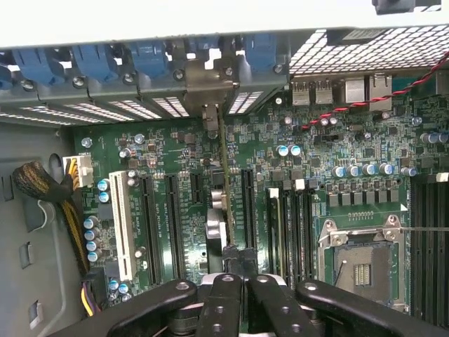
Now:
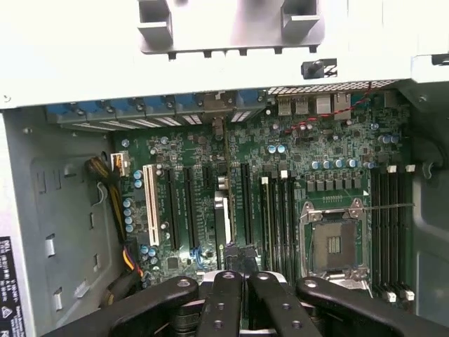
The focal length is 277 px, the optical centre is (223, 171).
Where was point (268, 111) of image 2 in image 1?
[278, 100]
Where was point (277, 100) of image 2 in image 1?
[291, 84]
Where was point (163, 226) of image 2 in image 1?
[137, 254]
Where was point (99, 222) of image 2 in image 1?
[44, 252]
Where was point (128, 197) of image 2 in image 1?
[92, 215]
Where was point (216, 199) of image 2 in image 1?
[210, 221]
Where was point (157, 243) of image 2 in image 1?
[130, 277]
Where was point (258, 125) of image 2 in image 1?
[264, 119]
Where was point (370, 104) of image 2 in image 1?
[411, 92]
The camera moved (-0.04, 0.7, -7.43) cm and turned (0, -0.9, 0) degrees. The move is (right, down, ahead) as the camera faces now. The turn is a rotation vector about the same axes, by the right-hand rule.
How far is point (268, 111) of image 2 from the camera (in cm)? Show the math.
Same point in image 1: (278, 100)
Lens distortion: small
Corrected for the turn = (278, 100) rotated by (0, 0.9, 0) degrees = (283, 100)
Disparity in x = 283 - 268 = 15 px
Pixels from centre = 283 - 223 = 60 px
Depth = (focal length * move right - pixels from centre * move ahead) / disparity = (277 * (-0.04) - 60 * (-7.43)) / 15 = (-11.08 - (-445.8)) / 15 = 434.72 / 15 = 29.0 cm
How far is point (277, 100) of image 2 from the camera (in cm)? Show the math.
Same point in image 1: (291, 84)
Lens distortion: small
Corrected for the turn = (291, 84) rotated by (0, 0.9, 0) degrees = (296, 84)
Disparity in x = 296 - 277 = 19 px
Pixels from centre = 296 - 223 = 73 px
Depth = (focal length * move right - pixels from centre * move ahead) / disparity = (277 * (-0.04) - 73 * (-7.43)) / 19 = (-11.08 - (-542.39)) / 19 = 531.31 / 19 = 28.0 cm
